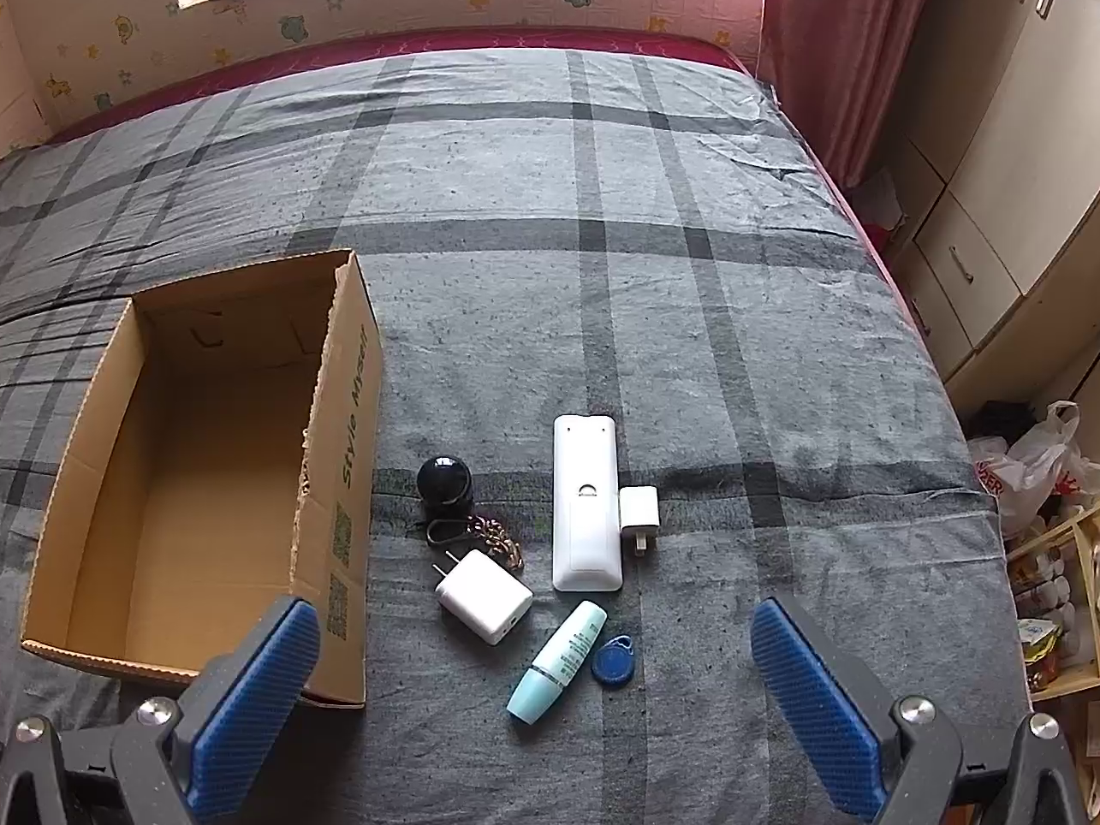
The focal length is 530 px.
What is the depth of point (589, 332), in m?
0.459
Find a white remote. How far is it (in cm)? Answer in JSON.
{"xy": [584, 442], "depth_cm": 39.2}
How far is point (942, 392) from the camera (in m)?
0.434
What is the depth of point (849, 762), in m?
0.068
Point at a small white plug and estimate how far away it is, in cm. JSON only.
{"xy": [636, 500], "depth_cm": 36.1}
